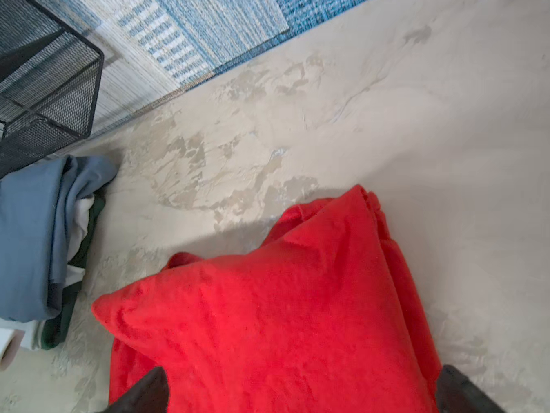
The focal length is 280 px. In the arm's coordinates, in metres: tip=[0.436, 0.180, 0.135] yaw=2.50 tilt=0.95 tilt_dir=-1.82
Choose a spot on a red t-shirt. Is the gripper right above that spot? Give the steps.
Red t-shirt: pixel (295, 350)
Spot straight below the gripper: (367, 370)
Offset right in the image ≈ -0.048 m
Offset up in the image ≈ 0.011 m
Image right, in the arm's axes = (cos(yaw), sin(yaw)) = (cos(2.50), sin(2.50)) = (-0.801, 0.598)
Image up, in the arm's axes = (-sin(yaw), cos(yaw)) = (-0.598, -0.801)
Move = offset right * image right + offset up * image up = -0.048 * (-0.801, 0.598) + 0.011 * (-0.598, -0.801) = (0.032, -0.038) m
New position = tip + move = (0.436, 0.180) + (0.032, -0.038) = (0.468, 0.142) m
Length of the move = sqrt(0.032^2 + (-0.038)^2) = 0.050 m
Lined up (within 0.02 m)? 0.050 >= 0.02, so no
